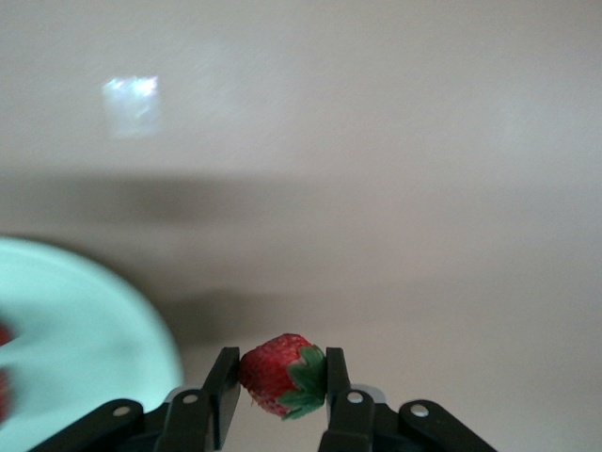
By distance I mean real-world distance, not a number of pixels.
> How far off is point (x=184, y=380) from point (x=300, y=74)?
21.8 centimetres
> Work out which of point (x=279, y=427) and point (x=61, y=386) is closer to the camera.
point (x=61, y=386)
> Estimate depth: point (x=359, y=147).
25.2 centimetres
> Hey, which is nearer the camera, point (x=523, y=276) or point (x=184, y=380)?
point (x=184, y=380)
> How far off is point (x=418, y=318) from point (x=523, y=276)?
11.2 centimetres
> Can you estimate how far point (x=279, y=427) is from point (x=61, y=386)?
15.5 centimetres
